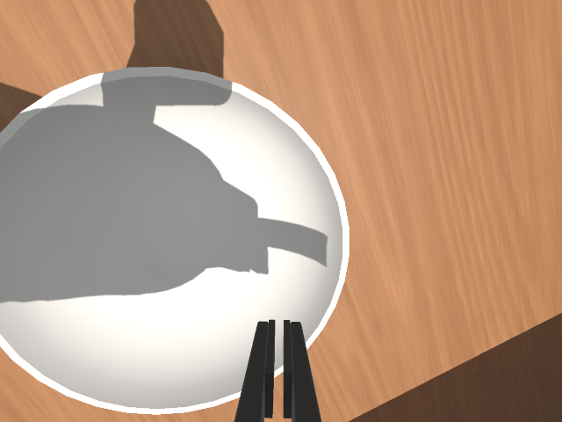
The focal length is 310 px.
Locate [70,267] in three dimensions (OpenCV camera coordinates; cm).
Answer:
(-10.0, 2.7, 14.8)

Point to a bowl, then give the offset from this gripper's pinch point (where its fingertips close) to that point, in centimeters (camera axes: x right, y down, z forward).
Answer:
(161, 237), offset (-6.2, -3.3, 4.8)

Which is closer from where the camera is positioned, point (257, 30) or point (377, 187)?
point (257, 30)

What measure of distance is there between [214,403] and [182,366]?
26 mm

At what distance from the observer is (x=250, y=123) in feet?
0.449

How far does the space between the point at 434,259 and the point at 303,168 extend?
12.4 cm

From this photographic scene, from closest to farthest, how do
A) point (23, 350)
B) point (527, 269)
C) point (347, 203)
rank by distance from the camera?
point (23, 350), point (347, 203), point (527, 269)

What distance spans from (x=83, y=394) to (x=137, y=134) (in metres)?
0.114

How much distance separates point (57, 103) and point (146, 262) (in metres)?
0.087

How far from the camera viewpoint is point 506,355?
4.602 feet

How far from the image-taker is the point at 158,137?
145 millimetres

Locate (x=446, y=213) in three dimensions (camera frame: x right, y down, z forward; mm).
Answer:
(106, 1, 200)

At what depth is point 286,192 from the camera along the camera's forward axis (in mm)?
159

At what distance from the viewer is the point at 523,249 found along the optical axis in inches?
8.70

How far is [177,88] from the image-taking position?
0.120m

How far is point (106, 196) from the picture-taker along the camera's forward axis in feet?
0.496

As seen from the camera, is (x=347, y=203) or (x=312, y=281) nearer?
(x=312, y=281)

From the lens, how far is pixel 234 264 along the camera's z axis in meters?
0.175
